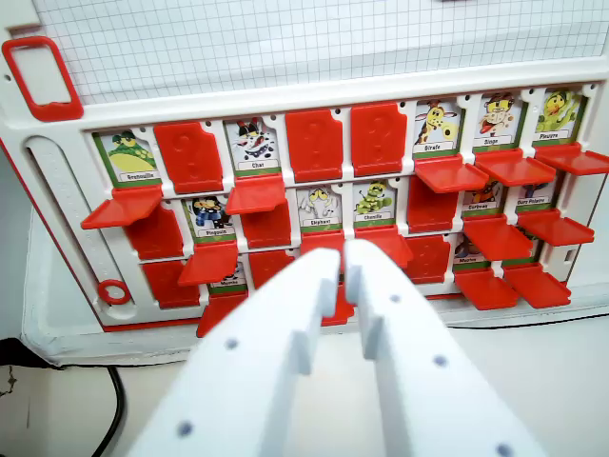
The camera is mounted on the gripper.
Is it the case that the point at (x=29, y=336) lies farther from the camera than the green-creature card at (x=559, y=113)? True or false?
true
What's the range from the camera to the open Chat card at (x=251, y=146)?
About 6.8 inches.
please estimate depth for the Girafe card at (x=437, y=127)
Maybe 6.8 inches.
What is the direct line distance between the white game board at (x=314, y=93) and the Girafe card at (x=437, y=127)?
I'd say 2.7 inches.
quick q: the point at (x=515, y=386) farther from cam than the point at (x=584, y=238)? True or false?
true
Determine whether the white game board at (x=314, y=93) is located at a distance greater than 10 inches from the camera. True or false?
false
